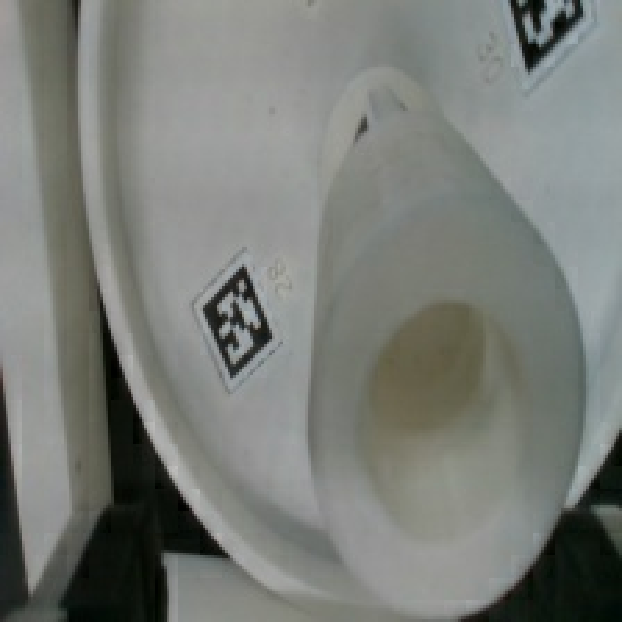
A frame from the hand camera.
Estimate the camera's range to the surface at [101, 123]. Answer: The camera is 15.6 cm from the surface at [101, 123].
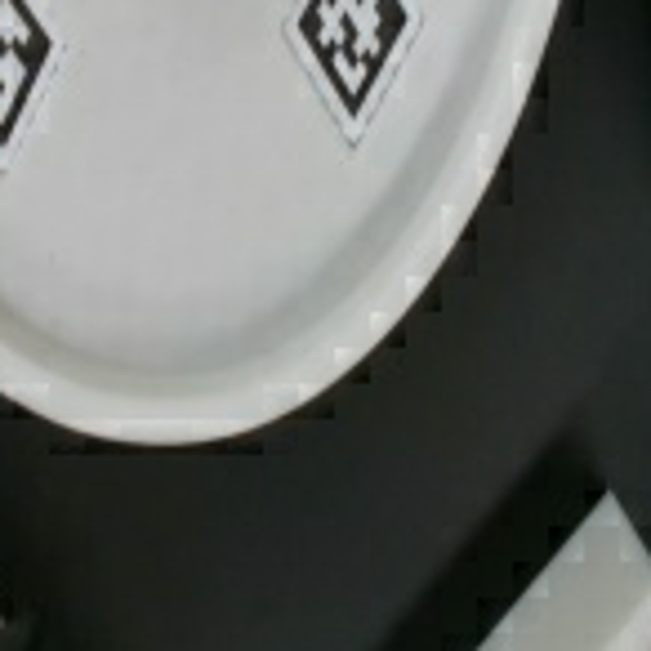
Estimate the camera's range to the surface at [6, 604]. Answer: The camera is 19.9 cm from the surface at [6, 604].
